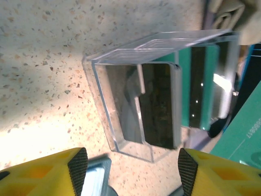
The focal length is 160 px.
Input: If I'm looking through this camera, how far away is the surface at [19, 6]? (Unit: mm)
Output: 90 mm.
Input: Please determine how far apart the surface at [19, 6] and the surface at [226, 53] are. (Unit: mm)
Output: 159 mm.
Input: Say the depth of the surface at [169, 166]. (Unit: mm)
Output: 294 mm.
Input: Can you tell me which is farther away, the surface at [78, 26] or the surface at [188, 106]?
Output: The surface at [188, 106].
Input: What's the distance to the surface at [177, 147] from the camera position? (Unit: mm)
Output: 148 mm.
